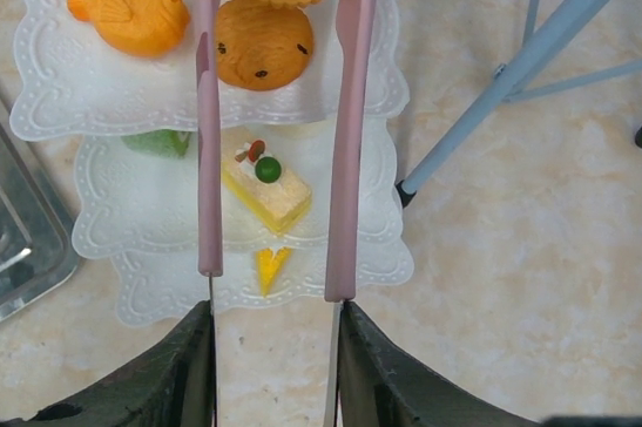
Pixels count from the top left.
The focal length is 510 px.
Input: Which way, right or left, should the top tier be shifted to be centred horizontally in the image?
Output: right
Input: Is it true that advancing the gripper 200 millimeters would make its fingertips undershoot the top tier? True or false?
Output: False
